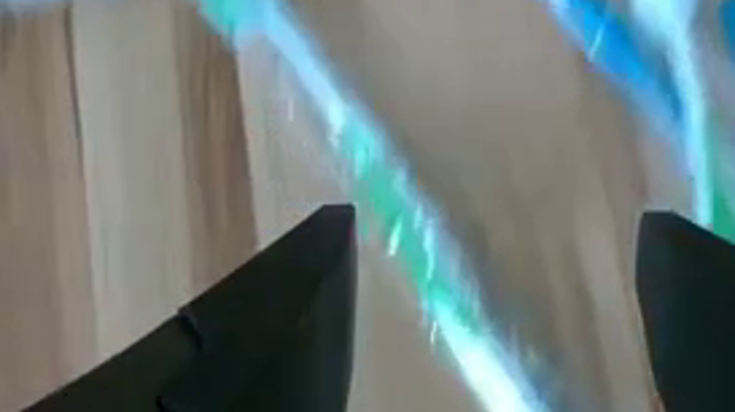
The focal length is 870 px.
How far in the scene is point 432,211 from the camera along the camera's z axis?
218 mm

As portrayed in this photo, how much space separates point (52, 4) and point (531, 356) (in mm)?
158

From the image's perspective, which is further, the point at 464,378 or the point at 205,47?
the point at 205,47

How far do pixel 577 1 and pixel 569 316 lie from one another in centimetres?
7.8

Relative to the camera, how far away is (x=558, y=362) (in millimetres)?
209

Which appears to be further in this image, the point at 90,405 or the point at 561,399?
the point at 561,399

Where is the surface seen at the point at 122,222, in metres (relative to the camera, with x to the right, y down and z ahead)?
(-0.062, 0.004, 0.229)

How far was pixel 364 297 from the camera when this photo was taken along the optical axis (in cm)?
21.8

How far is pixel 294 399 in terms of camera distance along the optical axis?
7.9 cm

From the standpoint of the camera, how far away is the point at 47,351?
0.745ft

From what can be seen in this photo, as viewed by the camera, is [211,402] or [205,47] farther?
[205,47]

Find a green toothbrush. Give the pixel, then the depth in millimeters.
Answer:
(407, 222), 219 millimeters

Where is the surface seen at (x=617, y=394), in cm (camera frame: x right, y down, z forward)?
(5.9, 4.4, 20.7)

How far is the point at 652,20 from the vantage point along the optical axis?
202mm

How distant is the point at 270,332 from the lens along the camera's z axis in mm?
75

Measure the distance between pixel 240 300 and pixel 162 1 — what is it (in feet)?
0.57

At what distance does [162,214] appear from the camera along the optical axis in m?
0.23

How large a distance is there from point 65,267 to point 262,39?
3.04 inches
